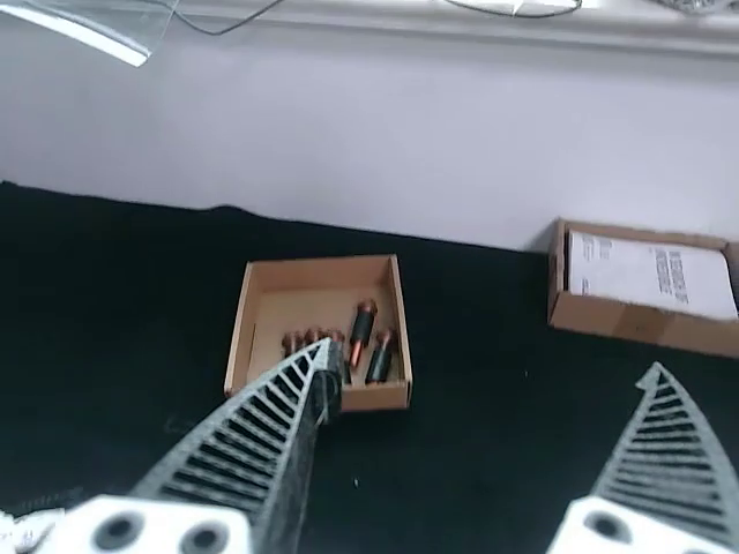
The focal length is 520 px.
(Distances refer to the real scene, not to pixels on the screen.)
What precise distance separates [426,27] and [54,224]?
1.634ft

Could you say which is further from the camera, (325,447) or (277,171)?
(277,171)

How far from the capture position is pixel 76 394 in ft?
1.534

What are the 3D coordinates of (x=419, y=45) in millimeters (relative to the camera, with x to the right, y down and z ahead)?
(50, -199, 469)

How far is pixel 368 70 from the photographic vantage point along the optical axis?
498 mm

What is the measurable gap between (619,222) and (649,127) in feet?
0.358

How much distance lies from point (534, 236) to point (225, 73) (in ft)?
1.220

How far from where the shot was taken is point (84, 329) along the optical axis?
52.0cm

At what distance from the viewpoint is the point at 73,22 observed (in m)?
0.394

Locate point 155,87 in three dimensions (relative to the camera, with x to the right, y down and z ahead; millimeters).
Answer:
(-219, -192, 555)

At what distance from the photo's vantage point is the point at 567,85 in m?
0.468

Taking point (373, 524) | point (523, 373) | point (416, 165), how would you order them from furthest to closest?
1. point (416, 165)
2. point (523, 373)
3. point (373, 524)

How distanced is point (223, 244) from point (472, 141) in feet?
0.980

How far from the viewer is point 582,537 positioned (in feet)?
0.235

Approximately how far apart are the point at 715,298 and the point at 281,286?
40.6 cm

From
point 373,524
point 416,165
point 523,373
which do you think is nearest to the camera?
point 373,524

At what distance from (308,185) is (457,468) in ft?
1.147

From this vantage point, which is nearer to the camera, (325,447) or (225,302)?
(325,447)

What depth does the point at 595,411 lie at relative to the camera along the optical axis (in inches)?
16.99

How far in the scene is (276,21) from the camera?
18.85 inches

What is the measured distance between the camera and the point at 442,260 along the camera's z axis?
0.576m

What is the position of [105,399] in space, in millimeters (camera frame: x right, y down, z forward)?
(-226, 115, 462)
